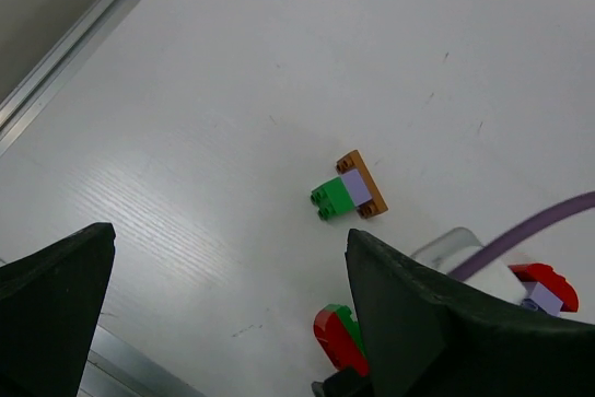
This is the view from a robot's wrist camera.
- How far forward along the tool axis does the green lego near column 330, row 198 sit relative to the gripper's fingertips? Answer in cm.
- 15.6 centimeters
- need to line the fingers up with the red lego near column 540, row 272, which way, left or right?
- Right
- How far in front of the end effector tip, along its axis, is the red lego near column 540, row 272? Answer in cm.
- 11.6 centimeters
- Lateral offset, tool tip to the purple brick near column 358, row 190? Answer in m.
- Right by 0.107 meters
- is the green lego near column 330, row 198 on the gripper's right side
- Yes
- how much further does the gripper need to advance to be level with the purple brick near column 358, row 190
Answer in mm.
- 165 millimeters
